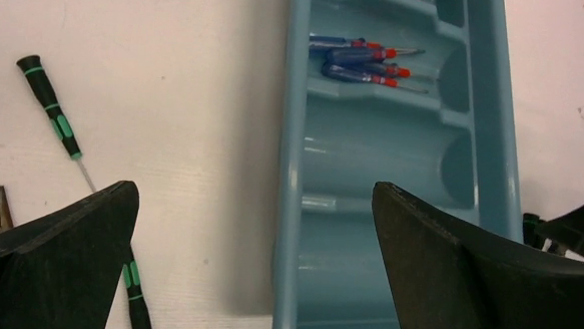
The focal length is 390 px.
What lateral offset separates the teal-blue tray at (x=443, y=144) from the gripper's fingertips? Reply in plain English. 22.9 cm to the right, more or less.
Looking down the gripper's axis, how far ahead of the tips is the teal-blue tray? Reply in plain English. The teal-blue tray: 23.5 cm.
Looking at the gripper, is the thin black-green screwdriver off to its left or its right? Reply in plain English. Going by the photo, left.
